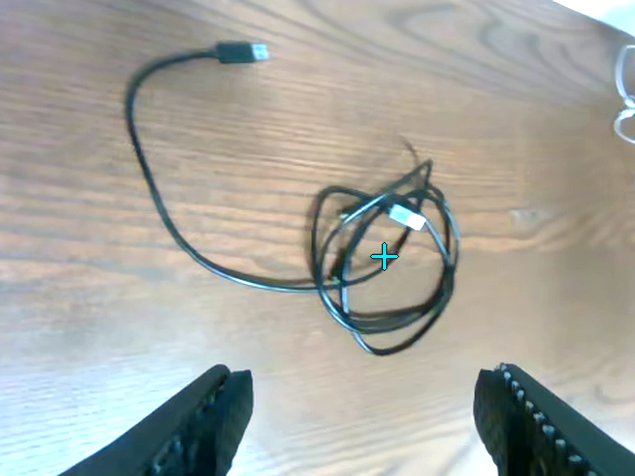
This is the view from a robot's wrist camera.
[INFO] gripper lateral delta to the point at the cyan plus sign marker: Right by 1.6 centimeters
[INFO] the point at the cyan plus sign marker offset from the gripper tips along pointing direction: 28.6 centimeters
